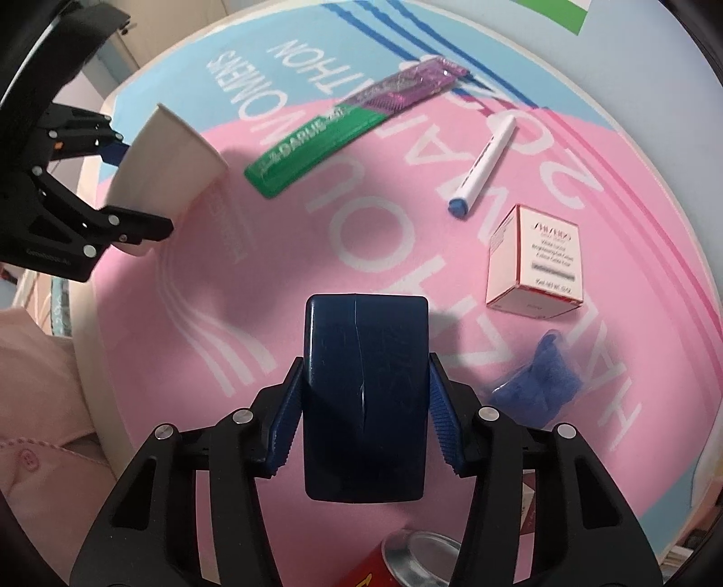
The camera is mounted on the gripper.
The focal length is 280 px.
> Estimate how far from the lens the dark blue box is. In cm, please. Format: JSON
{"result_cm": 10.0}
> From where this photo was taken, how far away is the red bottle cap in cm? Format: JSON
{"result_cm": null}
